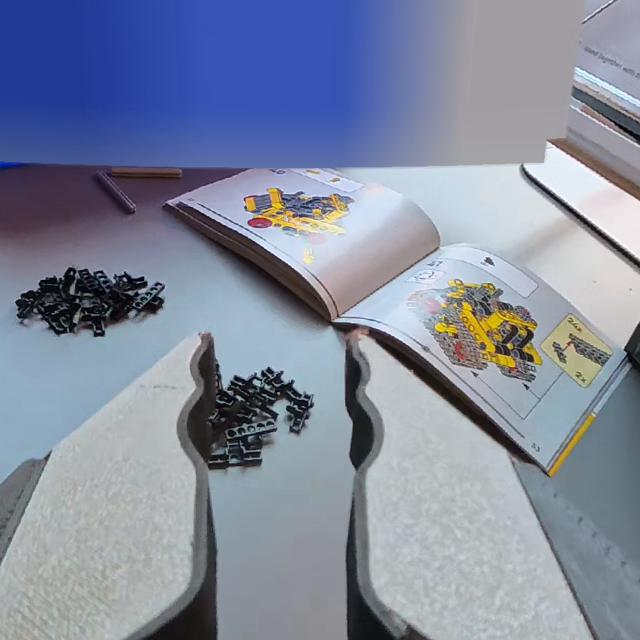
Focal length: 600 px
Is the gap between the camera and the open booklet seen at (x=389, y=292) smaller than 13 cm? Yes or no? No
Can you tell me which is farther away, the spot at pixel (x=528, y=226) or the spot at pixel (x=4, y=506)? The spot at pixel (x=528, y=226) is further.
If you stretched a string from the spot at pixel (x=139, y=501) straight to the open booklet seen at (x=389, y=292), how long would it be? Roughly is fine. Roughly 24 cm in a straight line.
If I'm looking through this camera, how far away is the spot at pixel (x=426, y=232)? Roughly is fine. Roughly 35 cm from the viewpoint.
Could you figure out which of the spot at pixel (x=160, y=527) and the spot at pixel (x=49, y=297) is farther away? The spot at pixel (x=49, y=297) is further.
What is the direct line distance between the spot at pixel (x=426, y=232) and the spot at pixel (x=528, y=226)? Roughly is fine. Approximately 9 cm.
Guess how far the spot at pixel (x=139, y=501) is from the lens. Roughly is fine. Around 8 cm.
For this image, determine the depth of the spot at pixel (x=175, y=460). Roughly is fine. About 9 cm.
